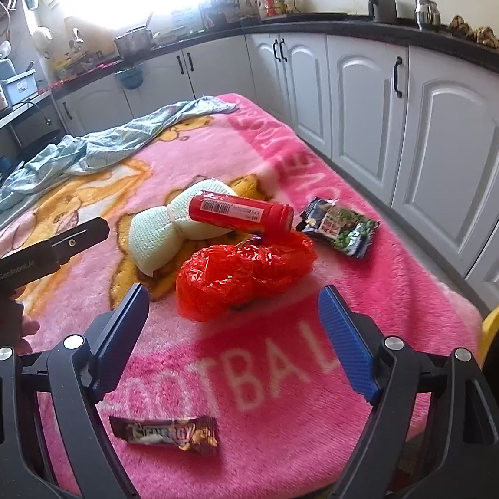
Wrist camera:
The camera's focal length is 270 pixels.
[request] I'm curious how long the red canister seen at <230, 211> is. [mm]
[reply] Somewhere around 94 millimeters.
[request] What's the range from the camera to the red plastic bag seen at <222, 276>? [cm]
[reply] That's 18.1 centimeters.
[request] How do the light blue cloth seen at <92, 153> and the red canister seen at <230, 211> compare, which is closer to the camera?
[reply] The red canister sits closer.
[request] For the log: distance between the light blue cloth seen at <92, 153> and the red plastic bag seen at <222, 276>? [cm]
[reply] About 46.9 centimeters apart.
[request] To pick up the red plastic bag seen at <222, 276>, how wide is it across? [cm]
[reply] 4.2 centimeters or so.
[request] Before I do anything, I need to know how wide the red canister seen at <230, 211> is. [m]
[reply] Just about 0.029 meters.
